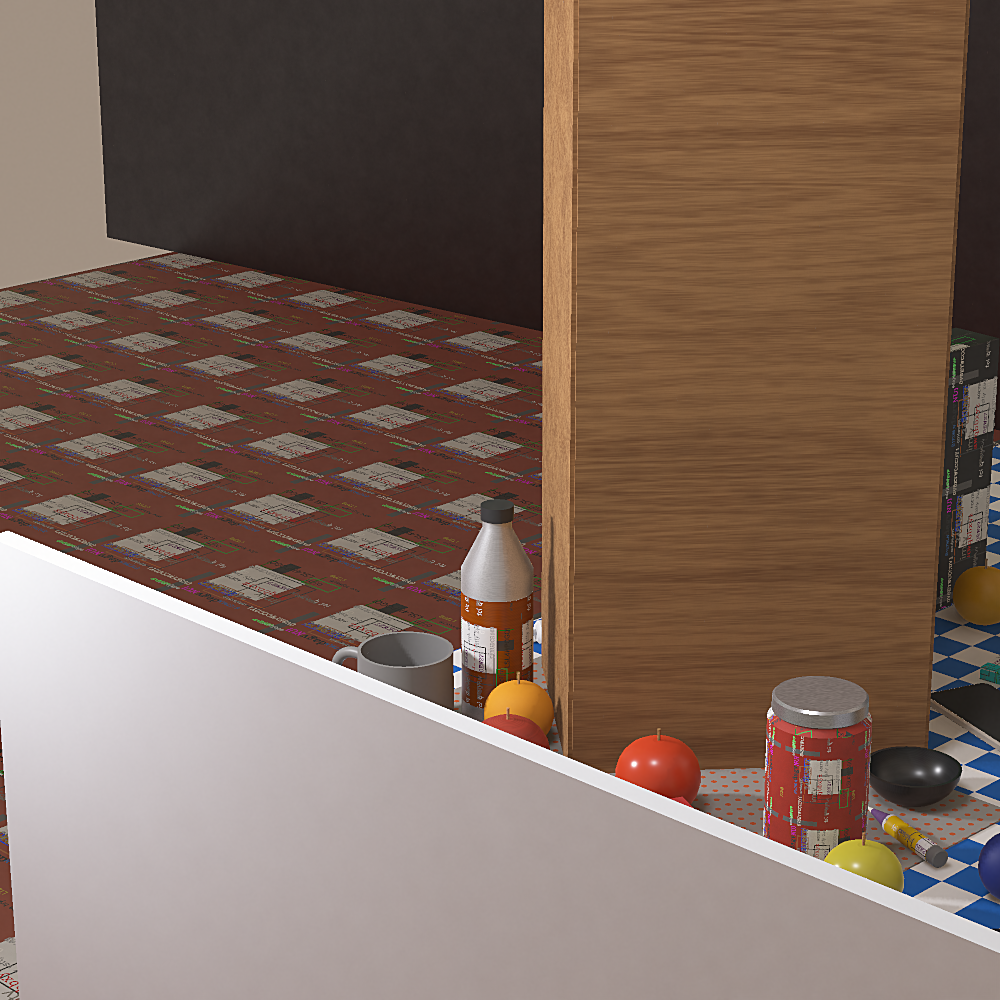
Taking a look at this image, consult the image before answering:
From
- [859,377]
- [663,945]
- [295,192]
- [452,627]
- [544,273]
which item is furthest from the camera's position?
[295,192]

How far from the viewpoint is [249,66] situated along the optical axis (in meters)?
7.120

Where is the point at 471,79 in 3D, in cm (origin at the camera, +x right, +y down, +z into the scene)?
(-7.2, -105.8, 662.9)

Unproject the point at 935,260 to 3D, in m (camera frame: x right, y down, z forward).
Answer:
(0.356, -0.196, 2.152)

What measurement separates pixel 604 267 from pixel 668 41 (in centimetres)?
18.8

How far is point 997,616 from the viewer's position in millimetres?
2585

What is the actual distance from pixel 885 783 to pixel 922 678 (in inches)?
4.82

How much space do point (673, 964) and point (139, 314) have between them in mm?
5343

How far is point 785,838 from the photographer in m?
2.077

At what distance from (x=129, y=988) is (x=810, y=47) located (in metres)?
0.933

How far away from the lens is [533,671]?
249.3cm

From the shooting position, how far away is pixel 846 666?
2264 millimetres

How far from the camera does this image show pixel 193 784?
200.6 cm

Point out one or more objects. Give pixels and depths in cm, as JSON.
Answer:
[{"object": "marker", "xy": [911, 838], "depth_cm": 213.0}, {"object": "bowl", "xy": [913, 775], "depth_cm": 225.4}]

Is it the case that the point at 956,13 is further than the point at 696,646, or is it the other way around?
the point at 696,646

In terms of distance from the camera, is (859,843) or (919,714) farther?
(919,714)

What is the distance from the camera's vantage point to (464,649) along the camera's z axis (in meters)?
2.372

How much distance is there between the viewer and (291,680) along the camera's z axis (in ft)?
6.192
